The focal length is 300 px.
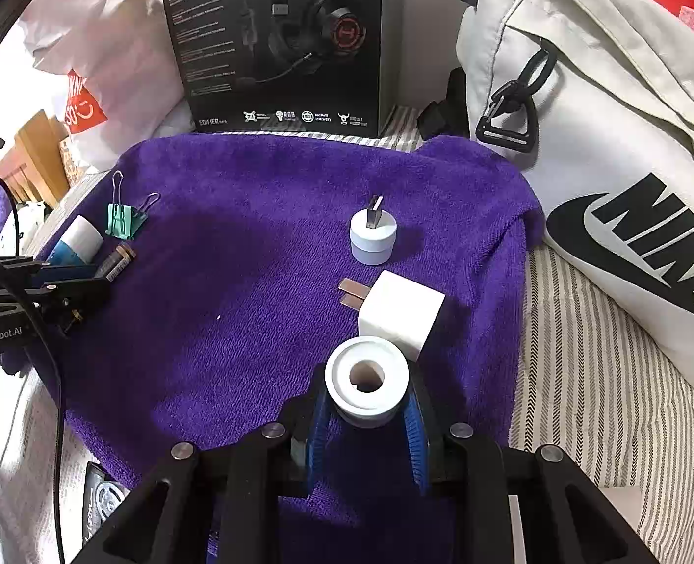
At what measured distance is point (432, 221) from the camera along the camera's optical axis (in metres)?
0.166

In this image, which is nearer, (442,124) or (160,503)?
(160,503)

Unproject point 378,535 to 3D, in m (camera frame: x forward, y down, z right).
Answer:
(0.086, 0.098, 0.010)

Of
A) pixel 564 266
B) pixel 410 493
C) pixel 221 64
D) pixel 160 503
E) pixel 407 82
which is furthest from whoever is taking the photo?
pixel 407 82

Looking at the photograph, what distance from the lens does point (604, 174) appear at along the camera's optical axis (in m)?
0.098

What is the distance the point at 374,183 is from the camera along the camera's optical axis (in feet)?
0.574

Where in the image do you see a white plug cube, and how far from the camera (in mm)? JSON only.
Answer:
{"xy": [403, 314], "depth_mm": 113}

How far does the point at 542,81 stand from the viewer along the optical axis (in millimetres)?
93

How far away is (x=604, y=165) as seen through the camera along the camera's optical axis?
0.314 feet

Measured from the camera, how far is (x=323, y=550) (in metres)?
0.083

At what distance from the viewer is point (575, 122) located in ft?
0.319

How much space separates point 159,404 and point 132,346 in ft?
0.140

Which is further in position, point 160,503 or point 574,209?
point 574,209

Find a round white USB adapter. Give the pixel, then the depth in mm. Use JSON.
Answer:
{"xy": [372, 238], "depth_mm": 142}

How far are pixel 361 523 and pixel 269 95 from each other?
312 mm

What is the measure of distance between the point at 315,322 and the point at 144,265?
132 millimetres

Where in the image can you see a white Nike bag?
(622,169)

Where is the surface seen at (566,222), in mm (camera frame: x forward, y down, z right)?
(132, -35, 120)

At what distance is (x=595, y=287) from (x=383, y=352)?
0.520 ft

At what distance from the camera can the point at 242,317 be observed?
147 millimetres
